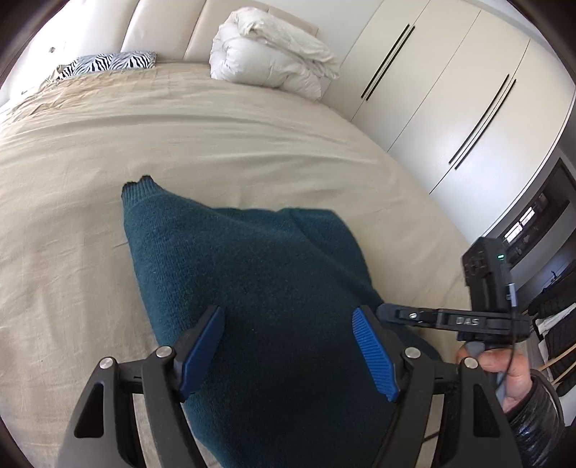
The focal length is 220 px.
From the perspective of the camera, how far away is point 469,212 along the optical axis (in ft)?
3.518

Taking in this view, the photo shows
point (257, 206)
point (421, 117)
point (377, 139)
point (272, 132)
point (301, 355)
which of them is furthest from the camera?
point (377, 139)

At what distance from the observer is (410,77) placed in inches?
44.26

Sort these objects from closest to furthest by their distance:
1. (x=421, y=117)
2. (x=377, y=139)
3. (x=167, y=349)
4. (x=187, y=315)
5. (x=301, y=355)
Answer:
(x=167, y=349), (x=187, y=315), (x=301, y=355), (x=421, y=117), (x=377, y=139)

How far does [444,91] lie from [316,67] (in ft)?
3.256

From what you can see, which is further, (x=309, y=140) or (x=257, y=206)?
(x=309, y=140)

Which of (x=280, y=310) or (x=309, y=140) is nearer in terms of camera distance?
(x=280, y=310)

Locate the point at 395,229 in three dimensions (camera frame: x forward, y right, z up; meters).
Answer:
(0.393, 0.210, 0.037)

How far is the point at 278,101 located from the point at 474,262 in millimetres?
814

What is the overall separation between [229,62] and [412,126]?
131.3 cm

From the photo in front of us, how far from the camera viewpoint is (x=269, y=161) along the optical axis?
355 millimetres

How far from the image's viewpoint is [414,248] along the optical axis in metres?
0.386

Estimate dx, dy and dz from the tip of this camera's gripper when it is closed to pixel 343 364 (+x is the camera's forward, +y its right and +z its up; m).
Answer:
(0.015, 0.042, -0.051)

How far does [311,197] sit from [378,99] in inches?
68.29

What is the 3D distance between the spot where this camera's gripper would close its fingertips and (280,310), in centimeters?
2.0

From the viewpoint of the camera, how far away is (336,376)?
136 mm

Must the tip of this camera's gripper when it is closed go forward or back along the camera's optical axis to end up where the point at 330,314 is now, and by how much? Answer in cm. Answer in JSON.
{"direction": "forward", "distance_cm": 3.9}

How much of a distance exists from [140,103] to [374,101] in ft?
5.834

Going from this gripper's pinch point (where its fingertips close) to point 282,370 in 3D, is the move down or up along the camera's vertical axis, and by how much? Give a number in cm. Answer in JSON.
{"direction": "down", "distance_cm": 4.0}

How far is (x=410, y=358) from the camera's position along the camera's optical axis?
65 millimetres

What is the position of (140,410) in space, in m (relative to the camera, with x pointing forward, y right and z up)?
(0.093, -0.099, -0.108)

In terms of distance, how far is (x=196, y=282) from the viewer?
0.417 feet

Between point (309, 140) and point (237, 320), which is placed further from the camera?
point (309, 140)

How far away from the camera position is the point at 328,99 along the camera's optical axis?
1800 mm

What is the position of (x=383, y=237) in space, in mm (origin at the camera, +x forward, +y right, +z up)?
(355, 166, 19)

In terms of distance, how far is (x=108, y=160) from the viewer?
8.16 inches

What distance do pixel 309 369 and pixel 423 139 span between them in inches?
66.66
